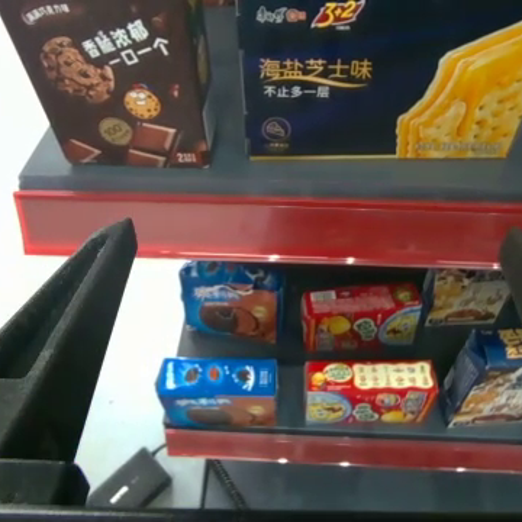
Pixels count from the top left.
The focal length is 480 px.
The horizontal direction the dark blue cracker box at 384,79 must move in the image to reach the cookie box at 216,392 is left.
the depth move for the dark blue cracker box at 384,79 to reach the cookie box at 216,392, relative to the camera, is farther
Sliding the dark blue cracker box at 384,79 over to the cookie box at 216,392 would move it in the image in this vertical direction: down.
